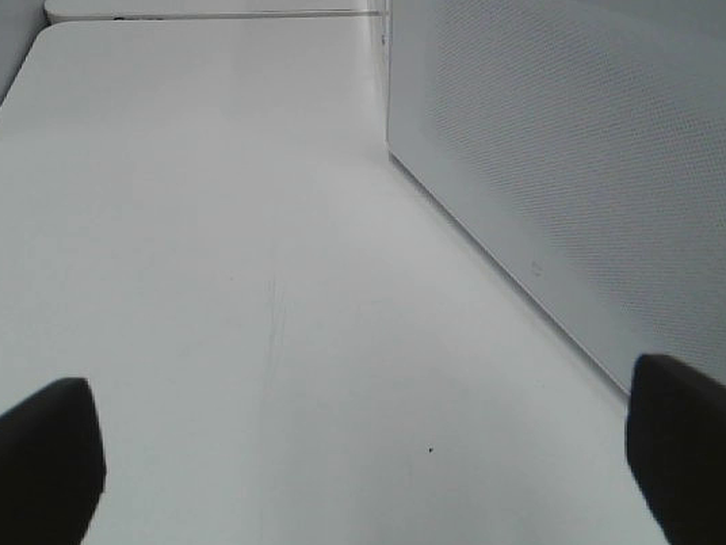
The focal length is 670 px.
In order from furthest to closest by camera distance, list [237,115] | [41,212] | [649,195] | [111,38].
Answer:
[111,38], [237,115], [41,212], [649,195]

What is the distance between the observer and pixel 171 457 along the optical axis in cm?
38.2

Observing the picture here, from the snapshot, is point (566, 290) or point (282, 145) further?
point (282, 145)

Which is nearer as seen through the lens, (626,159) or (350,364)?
(626,159)

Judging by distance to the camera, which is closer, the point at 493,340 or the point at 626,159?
the point at 626,159

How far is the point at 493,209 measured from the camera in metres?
0.45

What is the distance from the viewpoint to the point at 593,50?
315mm

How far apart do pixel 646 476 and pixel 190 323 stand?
36.4cm

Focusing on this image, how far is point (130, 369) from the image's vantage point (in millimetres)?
421

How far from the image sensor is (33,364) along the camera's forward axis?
0.42 metres

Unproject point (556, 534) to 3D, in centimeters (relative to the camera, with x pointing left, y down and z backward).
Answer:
(-9.9, 13.4, -34.9)

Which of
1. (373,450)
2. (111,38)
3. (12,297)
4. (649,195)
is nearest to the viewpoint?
(649,195)

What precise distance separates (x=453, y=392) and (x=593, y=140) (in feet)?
0.55

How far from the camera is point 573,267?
0.40m

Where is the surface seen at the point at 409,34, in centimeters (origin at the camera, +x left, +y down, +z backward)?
(-3.2, -16.2, -45.1)

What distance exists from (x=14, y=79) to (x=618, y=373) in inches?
23.32

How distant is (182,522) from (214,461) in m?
0.04

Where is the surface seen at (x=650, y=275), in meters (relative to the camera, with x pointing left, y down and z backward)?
(-0.145, 0.002, -0.338)

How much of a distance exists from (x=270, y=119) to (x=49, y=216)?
0.19 m

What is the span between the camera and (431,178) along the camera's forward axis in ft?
1.66

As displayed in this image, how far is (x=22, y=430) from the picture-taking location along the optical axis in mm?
98

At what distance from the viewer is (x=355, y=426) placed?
15.41 inches

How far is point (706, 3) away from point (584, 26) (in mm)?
66
